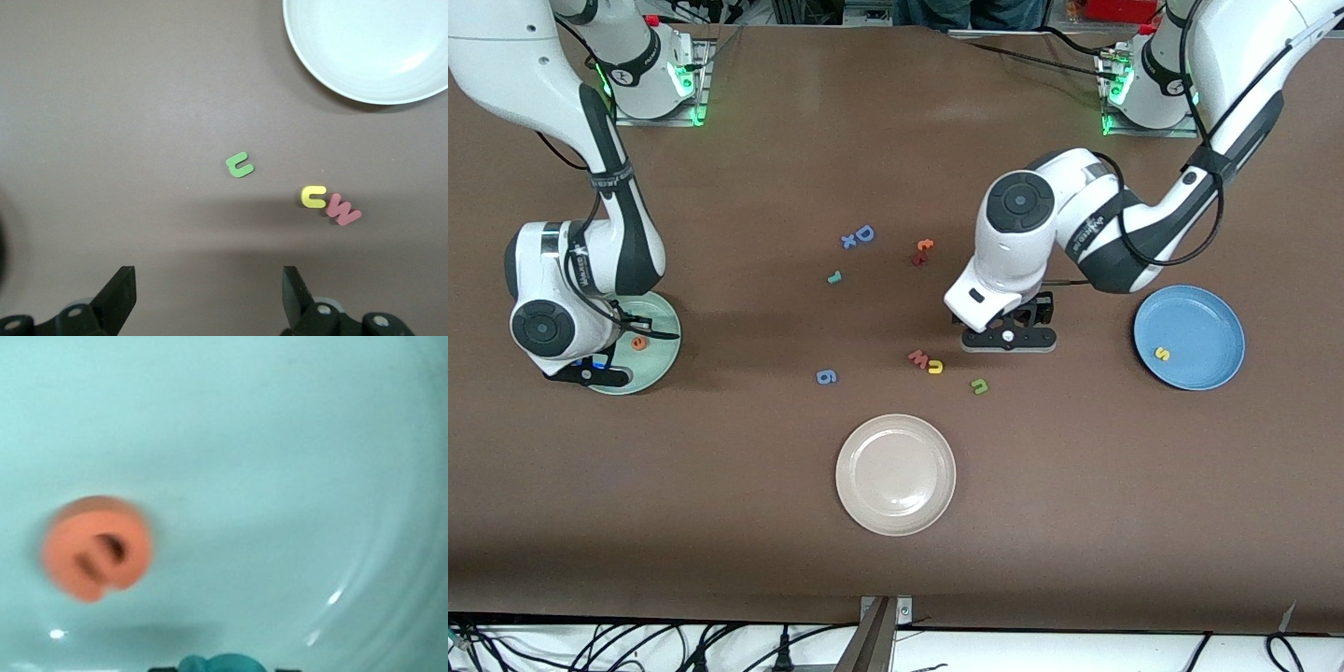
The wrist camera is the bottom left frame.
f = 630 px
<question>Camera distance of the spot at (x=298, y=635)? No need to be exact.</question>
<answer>Roughly 19 cm</answer>
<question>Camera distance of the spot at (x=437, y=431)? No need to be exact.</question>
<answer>Roughly 16 cm</answer>
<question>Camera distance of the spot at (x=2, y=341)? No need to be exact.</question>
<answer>Roughly 14 cm</answer>
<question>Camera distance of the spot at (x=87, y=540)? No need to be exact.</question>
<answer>Roughly 16 cm</answer>
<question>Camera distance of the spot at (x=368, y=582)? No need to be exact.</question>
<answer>Roughly 18 cm</answer>
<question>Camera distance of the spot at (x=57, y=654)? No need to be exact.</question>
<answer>Roughly 18 cm</answer>
